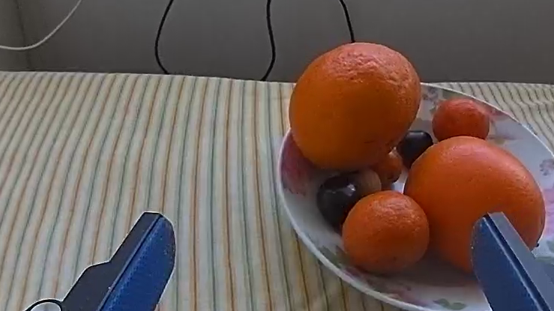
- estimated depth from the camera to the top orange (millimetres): 218
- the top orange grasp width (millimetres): 66
